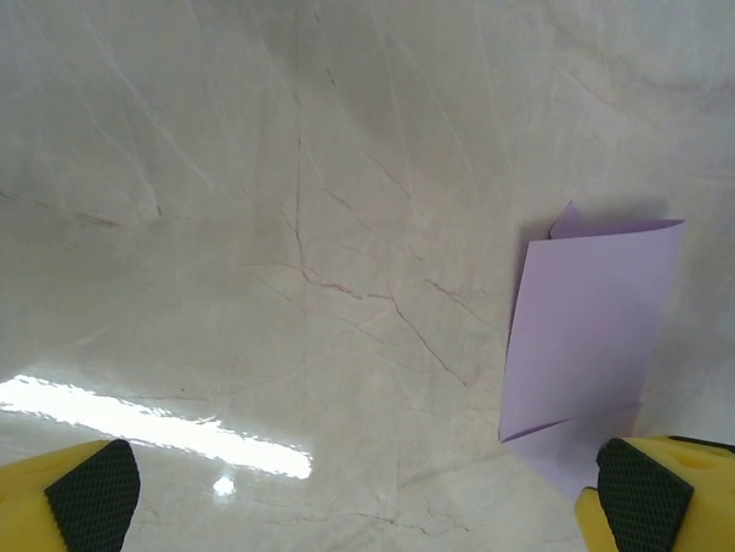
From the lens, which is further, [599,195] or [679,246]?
[679,246]

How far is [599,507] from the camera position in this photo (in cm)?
21.5

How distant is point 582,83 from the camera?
0.19 meters

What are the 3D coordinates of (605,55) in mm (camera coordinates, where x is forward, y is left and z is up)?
(191, -95, 88)

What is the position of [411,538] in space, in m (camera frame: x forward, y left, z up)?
(0.213, -0.020, -0.119)

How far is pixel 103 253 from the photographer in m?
0.12

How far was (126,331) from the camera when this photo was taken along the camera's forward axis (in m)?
0.13

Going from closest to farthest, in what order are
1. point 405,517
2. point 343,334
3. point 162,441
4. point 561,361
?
point 162,441, point 343,334, point 405,517, point 561,361

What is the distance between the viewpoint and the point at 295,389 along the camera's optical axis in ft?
0.54

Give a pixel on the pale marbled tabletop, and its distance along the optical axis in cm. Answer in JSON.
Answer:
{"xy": [224, 234], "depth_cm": 13.8}

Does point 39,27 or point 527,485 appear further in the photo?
point 527,485

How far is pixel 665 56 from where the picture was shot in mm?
208

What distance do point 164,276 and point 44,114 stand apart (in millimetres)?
48

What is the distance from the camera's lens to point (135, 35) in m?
0.12

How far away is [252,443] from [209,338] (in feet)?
0.14

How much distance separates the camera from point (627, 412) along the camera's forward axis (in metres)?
0.28

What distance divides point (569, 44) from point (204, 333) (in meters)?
0.17

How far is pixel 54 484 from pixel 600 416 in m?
0.27
